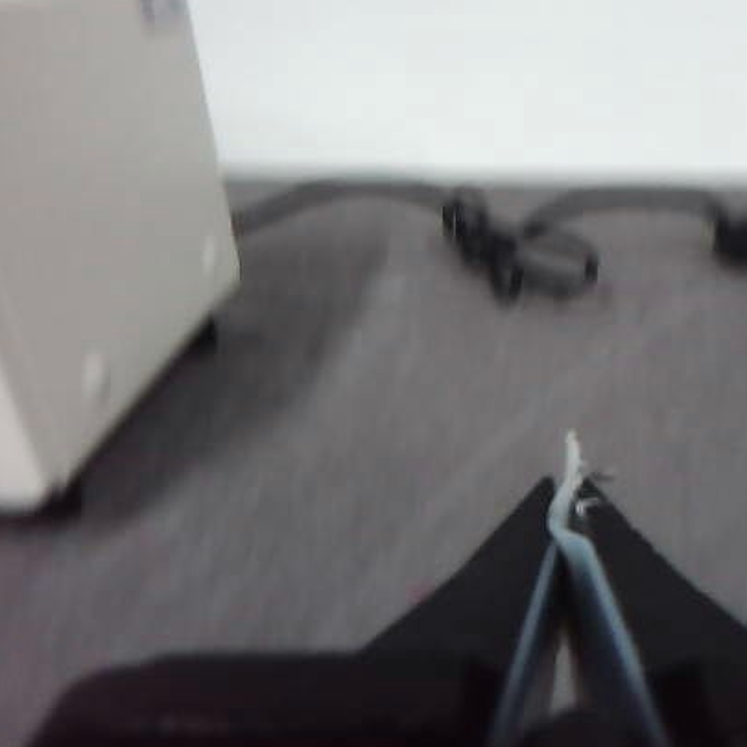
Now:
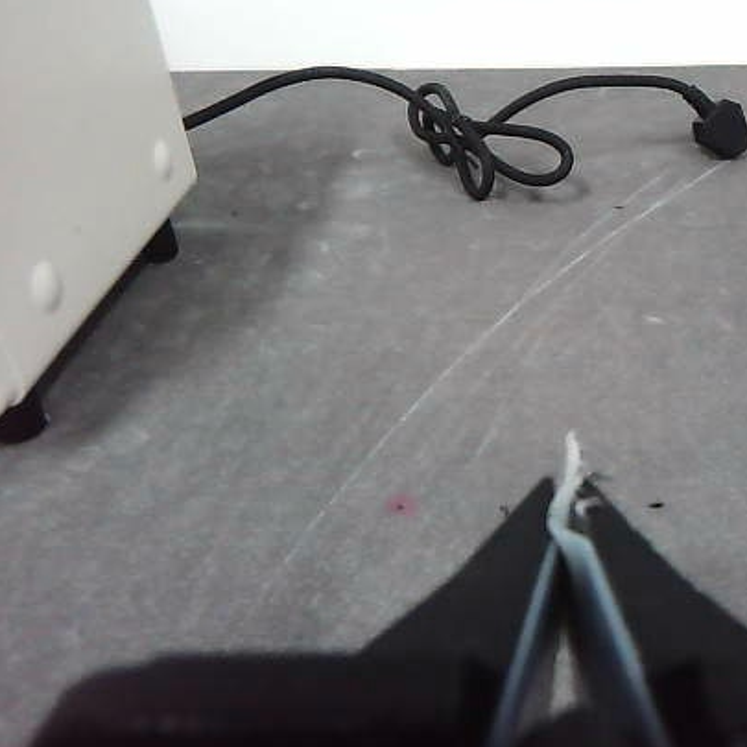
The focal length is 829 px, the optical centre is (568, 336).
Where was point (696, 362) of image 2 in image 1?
[715, 466]
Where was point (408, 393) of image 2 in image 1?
[434, 487]
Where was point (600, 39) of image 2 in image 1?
[626, 156]
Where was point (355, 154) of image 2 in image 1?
[391, 256]
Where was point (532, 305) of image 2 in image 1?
[556, 405]
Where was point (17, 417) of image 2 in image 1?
[59, 498]
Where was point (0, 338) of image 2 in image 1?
[55, 420]
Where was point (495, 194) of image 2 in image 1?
[522, 294]
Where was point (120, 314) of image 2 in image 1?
[162, 402]
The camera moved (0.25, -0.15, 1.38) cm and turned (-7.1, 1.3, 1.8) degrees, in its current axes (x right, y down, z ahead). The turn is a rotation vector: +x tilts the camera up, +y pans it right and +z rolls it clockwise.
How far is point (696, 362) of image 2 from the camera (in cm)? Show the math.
Match in image 1: (715, 466)
Lens distortion: small
Corrected for the turn = (715, 466) rotated by (7.1, -1.3, -1.8) degrees = (696, 358)
Shift in y = 358 - 362 = -4 px, too small to triangulate
Depth ≈ 35.5 cm
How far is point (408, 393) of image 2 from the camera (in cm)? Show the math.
Match in image 1: (434, 487)
Lens distortion: small
Corrected for the turn = (434, 487) rotated by (7.1, -1.3, -1.8) degrees = (420, 387)
Shift in x = 420 - 408 = 12 px
Pixels from centre = 420 - 568 = -148 px
Depth = (focal length * move right - pixels from centre * move ahead) / shift = (829 * 0.25 - (-148) * 1.38) / 12 = (207.25 - (-204.24)) / 12 = 411.49 / 12 = 34.3 cm
